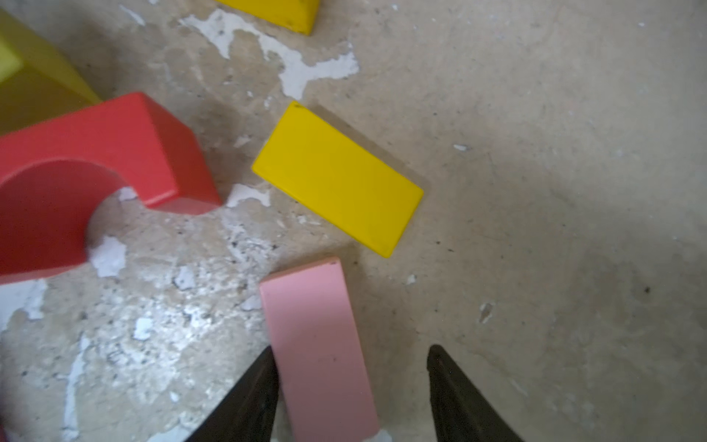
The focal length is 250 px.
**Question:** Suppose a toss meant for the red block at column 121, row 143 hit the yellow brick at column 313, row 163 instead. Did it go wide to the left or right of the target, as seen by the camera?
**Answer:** Right

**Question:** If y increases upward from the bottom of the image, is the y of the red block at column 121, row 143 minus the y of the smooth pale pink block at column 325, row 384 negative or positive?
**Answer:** Positive

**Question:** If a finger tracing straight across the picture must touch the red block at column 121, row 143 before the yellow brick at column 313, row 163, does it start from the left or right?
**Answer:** Left

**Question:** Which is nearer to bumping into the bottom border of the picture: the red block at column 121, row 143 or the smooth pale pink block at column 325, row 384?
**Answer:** The smooth pale pink block

